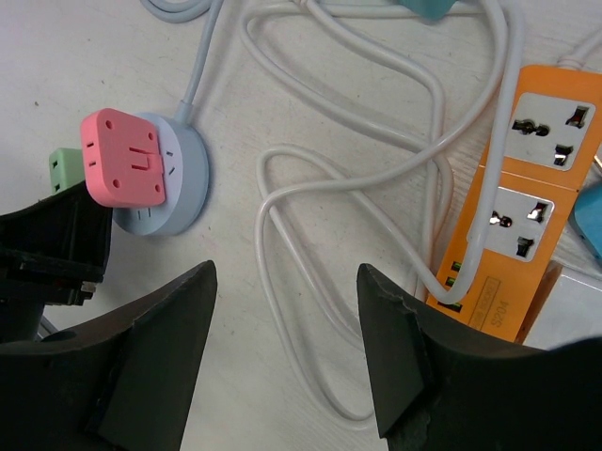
closer one? the orange power strip at (555, 131) / the small pink plug at (119, 141)
A. the orange power strip
B. the small pink plug
Answer: A
What gripper opening do I need for the small pink plug at (119, 141)?
A. 52 mm
B. 26 mm
Answer: A
how far the small pink plug at (119, 141) from the orange power strip at (555, 131)
A. 125 mm
B. 180 mm
C. 259 mm
D. 87 mm
Answer: C
